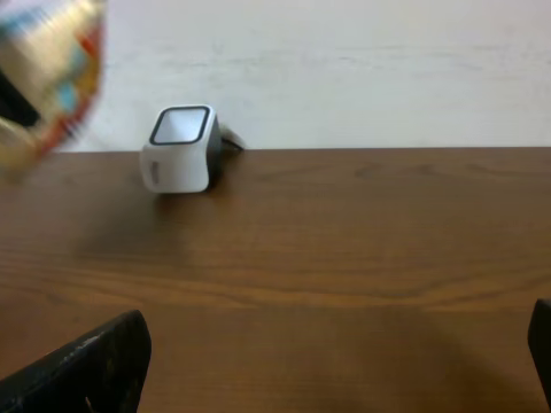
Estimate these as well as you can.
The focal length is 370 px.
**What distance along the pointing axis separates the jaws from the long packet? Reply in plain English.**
Measured along the approach axis, the fingertips are short of the long packet by 19.1 cm.

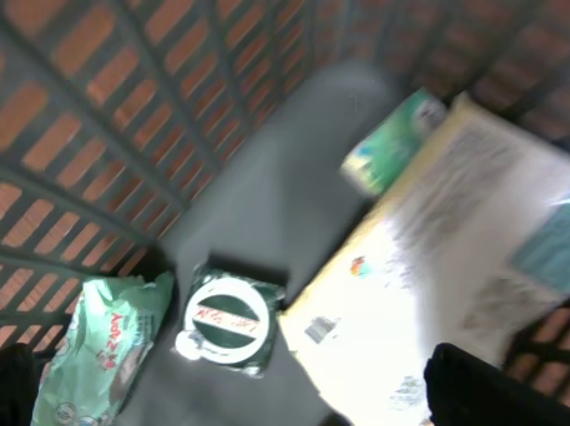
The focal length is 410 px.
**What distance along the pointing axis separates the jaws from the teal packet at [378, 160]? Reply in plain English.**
Measured along the approach axis, the fingertips are short of the teal packet at [378, 160] by 19.7 cm.

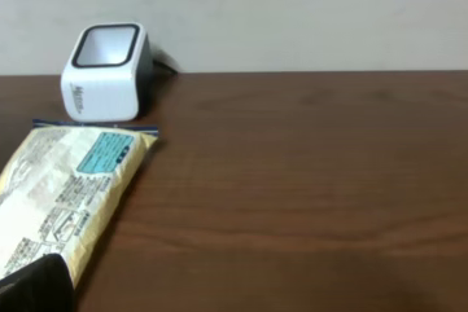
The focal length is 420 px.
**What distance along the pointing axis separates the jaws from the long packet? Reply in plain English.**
Measured along the approach axis, the fingertips are short of the long packet by 19.2 cm.

